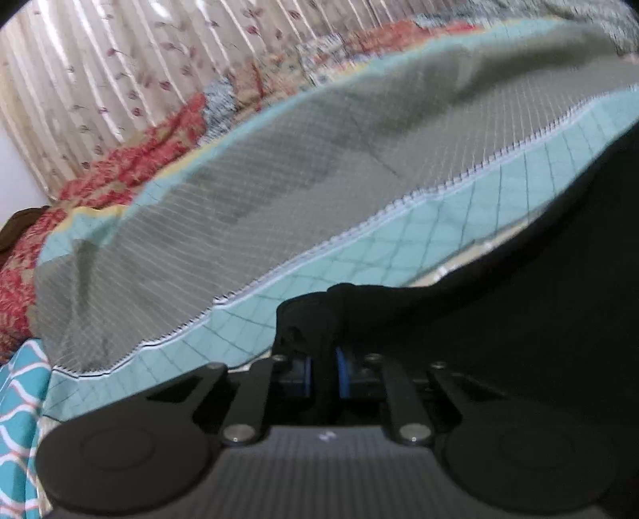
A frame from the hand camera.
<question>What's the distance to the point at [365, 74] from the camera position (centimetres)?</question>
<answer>About 32.7 cm.</answer>
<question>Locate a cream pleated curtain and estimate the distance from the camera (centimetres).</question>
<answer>[132, 64], 67.5 cm</answer>
